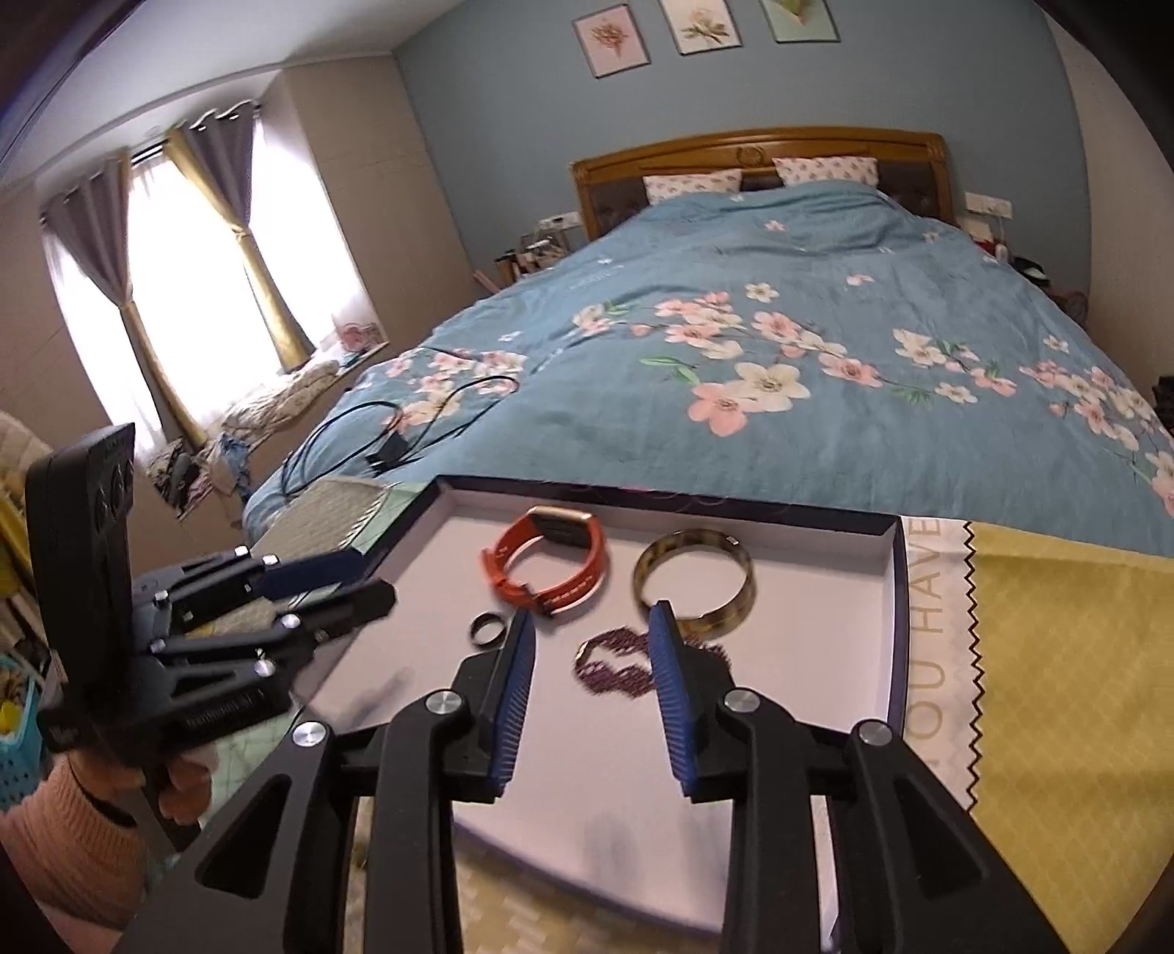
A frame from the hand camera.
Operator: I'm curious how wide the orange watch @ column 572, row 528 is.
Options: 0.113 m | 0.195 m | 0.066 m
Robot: 0.066 m
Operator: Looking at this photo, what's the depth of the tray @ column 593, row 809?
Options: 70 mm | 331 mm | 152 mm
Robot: 152 mm
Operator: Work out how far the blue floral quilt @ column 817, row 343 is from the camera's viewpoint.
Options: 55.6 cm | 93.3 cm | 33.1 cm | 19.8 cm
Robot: 55.6 cm
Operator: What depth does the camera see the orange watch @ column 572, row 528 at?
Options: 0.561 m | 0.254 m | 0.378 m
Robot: 0.254 m
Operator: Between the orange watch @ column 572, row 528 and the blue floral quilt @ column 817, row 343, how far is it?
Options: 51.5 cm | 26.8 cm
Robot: 51.5 cm
